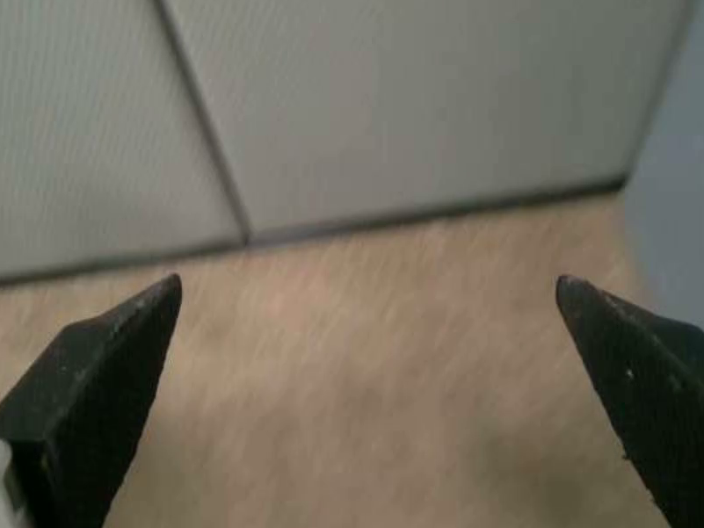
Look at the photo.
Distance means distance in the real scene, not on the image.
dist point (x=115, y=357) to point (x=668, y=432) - 111 mm
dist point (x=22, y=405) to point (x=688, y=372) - 120 mm
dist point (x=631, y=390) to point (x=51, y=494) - 113 mm
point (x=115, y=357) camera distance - 87 mm
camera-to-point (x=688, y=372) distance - 79 mm
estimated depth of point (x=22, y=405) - 72 mm
